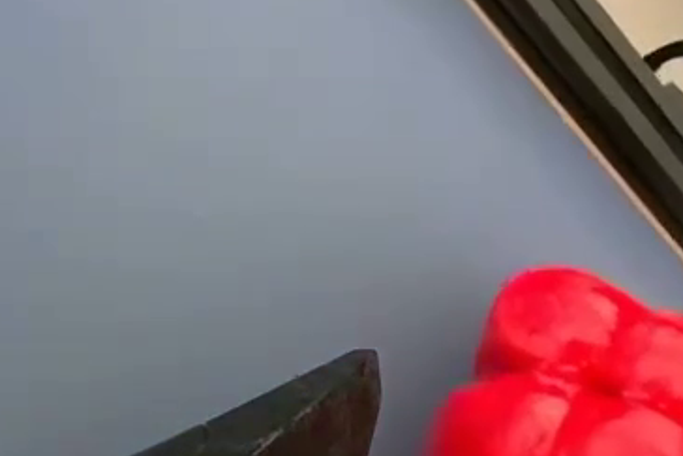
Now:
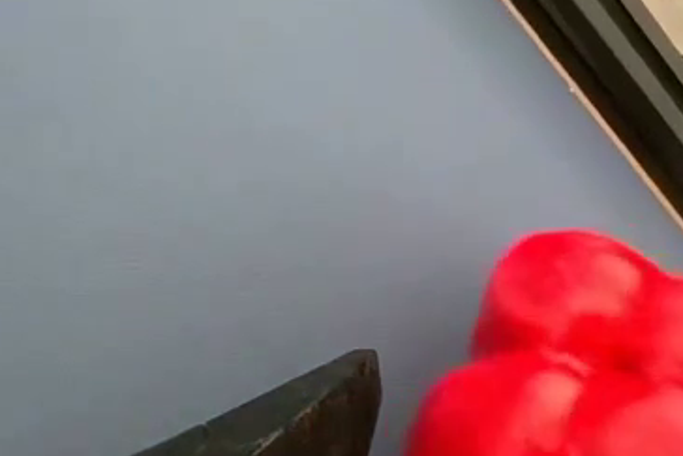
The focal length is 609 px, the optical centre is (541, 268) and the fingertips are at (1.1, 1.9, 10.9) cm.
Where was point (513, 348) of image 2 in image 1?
[510, 371]
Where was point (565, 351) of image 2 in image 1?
[554, 375]
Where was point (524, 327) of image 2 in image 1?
[519, 354]
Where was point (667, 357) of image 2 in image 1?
[638, 381]
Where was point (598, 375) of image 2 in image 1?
[582, 396]
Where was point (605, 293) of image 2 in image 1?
[588, 325]
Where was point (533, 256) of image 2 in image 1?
[528, 291]
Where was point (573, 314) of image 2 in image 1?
[561, 343]
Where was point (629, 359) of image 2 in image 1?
[607, 383]
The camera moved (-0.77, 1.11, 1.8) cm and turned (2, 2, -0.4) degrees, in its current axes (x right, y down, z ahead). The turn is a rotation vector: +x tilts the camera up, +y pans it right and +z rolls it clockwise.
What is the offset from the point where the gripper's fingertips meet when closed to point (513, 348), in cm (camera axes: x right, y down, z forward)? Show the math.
Same point in image 1: (510, 371)
Lens distortion: small
Corrected for the turn = (510, 371) rotated by (-2, -2, 0.4) degrees = (488, 393)
Parallax in y = 393 - 348 = 45 px
Pixels from centre = 393 - 268 = 125 px
Depth = (focal length · move down - pixels from centre · move ahead) / parallax = (609 · 1.11 - 125 · 1.8) / 45 = (675.99 - 225) / 45 = 450.99 / 45 = 10.0 cm
Right of the camera = (x - centre x) · depth / focal length = (513 - 541) · 10.0 / 609 = -0.5 cm
Down from the camera = (y - centre y) · depth / focal length = (348 - 268) · 10.0 / 609 = 1.3 cm
Offset = (right, down, depth) - fingertips = (-0.5, 1.3, 10.0) - (1.1, 1.9, 10.9) = (-1.6, -0.6, -0.9) cm
If I closed now, would that point be between the fingertips? yes
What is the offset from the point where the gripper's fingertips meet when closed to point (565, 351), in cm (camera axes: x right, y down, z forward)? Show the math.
Same point in image 1: (554, 375)
Lens distortion: small
Corrected for the turn = (554, 375) rotated by (-2, -2, 0.4) degrees = (532, 397)
Parallax in y = 397 - 351 = 46 px
Pixels from centre = 397 - 268 = 129 px
Depth = (focal length · move down - pixels from centre · move ahead) / parallax = (609 · 1.11 - 129 · 1.8) / 46 = (675.99 - 232.2) / 46 = 443.79 / 46 = 9.6 cm
Right of the camera = (x - centre x) · depth / focal length = (565 - 541) · 9.6 / 609 = 0.4 cm
Down from the camera = (y - centre y) · depth / focal length = (351 - 268) · 9.6 / 609 = 1.3 cm
Offset = (right, down, depth) - fingertips = (0.4, 1.3, 9.6) - (1.1, 1.9, 10.9) = (-0.7, -0.6, -1.3) cm
If I closed now, would that point be between the fingertips? yes
